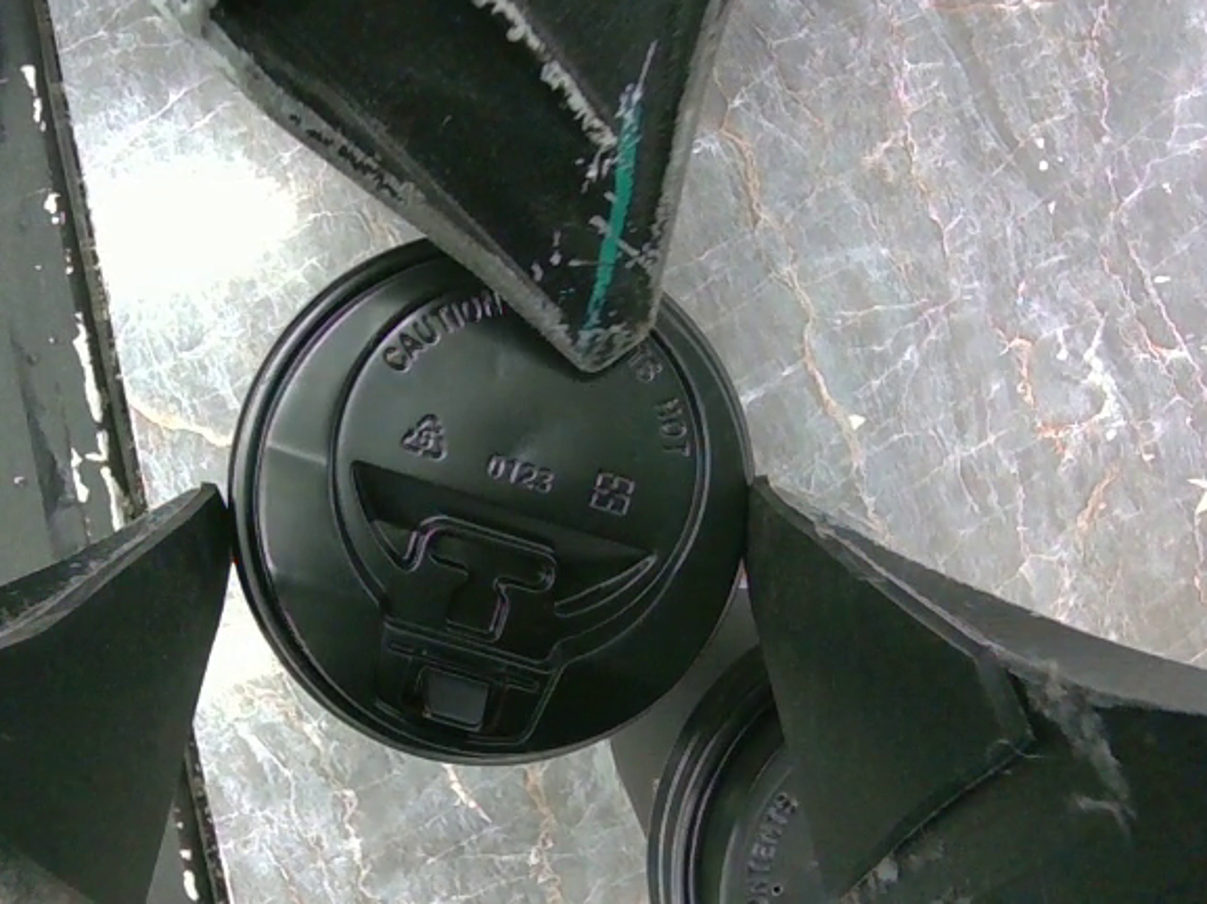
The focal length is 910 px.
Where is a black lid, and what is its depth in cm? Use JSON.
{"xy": [488, 496], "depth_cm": 14.0}
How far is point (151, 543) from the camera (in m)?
0.116
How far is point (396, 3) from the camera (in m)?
0.090
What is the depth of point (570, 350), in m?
0.134
